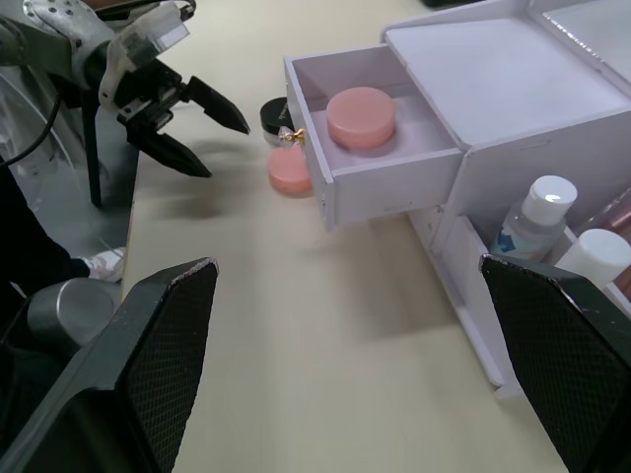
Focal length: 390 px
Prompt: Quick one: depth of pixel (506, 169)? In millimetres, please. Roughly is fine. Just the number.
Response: 248

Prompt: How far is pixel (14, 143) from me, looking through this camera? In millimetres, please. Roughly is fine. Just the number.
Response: 1086

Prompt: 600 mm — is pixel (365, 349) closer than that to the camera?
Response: yes

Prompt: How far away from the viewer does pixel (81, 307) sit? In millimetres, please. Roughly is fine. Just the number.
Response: 436

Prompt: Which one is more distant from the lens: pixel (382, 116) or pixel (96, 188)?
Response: pixel (96, 188)

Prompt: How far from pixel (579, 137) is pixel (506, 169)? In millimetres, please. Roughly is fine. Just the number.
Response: 48

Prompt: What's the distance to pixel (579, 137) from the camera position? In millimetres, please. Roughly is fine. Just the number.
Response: 241

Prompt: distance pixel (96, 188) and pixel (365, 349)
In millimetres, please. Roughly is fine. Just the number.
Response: 1298

